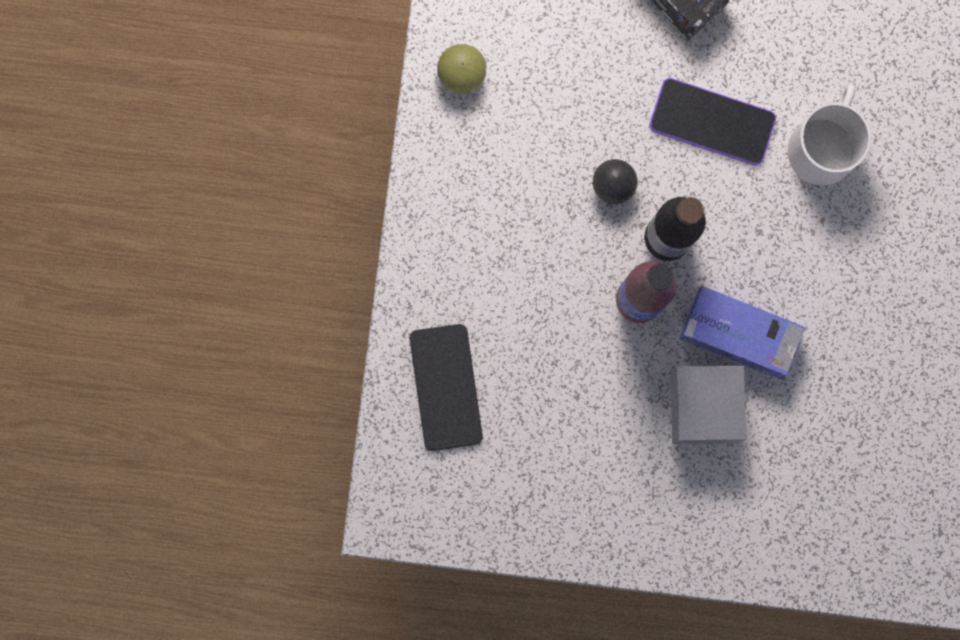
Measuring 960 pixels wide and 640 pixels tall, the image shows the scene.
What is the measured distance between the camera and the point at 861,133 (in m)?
3.082

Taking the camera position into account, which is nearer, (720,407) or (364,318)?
(720,407)

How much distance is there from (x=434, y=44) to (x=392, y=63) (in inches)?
27.19

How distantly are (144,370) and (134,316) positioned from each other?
8.3cm

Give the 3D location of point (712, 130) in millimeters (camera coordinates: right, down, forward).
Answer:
(292, -238, 3133)

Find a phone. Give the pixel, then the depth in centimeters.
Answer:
(446, 387), 308.5 centimeters

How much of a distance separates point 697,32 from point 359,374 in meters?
0.889

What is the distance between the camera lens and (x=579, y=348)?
3.105 metres

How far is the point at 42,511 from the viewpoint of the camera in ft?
12.234

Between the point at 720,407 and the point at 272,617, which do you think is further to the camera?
the point at 272,617

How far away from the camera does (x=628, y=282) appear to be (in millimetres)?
2972

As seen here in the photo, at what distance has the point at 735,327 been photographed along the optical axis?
3065mm

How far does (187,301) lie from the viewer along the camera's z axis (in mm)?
3772

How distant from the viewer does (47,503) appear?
3.730m

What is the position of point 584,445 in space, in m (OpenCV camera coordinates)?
(0.130, 0.156, 3.092)

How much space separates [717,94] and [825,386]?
391mm

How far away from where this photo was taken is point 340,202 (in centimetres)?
379.7

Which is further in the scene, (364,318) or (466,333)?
(364,318)
